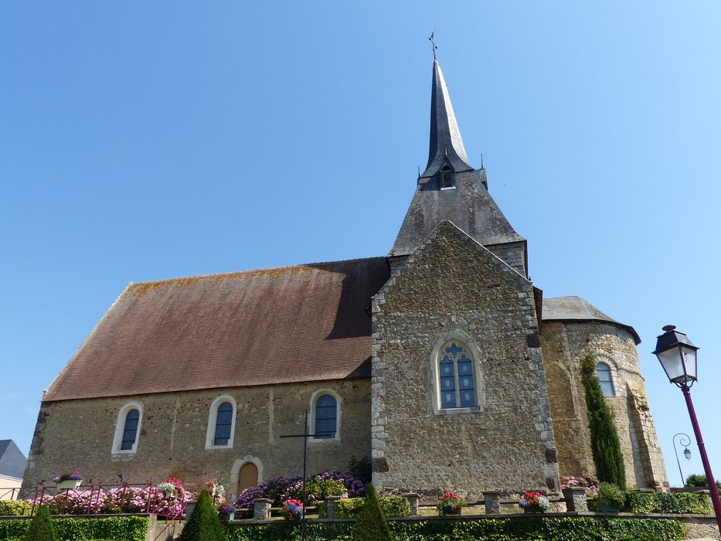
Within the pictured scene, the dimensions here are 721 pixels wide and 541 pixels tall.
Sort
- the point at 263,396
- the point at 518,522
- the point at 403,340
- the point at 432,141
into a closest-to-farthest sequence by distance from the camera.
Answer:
the point at 518,522, the point at 403,340, the point at 263,396, the point at 432,141

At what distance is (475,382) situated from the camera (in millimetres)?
13531

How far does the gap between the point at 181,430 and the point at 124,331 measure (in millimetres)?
5883

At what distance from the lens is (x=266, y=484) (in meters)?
14.9

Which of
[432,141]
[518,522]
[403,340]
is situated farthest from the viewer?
[432,141]

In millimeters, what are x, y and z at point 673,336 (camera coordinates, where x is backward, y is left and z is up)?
(-7285, -3968, -838)

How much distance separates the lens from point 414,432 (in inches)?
520

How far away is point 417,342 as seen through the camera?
14.1 meters

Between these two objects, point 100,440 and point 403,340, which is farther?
point 100,440

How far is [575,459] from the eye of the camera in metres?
15.8

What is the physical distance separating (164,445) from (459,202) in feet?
42.5

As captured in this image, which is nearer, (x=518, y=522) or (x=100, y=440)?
(x=518, y=522)

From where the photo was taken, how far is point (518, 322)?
13844 mm

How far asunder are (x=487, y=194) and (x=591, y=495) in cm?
1145

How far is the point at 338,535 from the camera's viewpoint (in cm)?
1173

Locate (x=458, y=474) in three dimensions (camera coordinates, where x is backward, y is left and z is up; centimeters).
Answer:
(-1262, -216, -449)

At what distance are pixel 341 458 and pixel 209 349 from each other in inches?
249

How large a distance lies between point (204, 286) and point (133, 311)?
2.83 metres

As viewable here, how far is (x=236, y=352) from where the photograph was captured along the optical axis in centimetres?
1869

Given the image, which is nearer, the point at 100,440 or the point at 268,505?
the point at 268,505

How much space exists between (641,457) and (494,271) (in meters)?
7.26

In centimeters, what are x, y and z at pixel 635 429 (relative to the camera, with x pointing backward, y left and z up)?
(-1667, -798, -461)

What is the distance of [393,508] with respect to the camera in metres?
11.9
